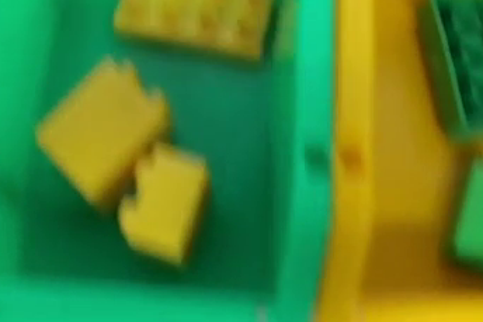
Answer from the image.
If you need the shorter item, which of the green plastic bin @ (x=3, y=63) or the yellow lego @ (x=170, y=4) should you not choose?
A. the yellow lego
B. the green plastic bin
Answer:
B
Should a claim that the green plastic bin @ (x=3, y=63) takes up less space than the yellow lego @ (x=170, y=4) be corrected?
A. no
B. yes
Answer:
B
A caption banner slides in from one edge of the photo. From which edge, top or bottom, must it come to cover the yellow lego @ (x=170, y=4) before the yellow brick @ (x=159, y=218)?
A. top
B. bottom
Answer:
A
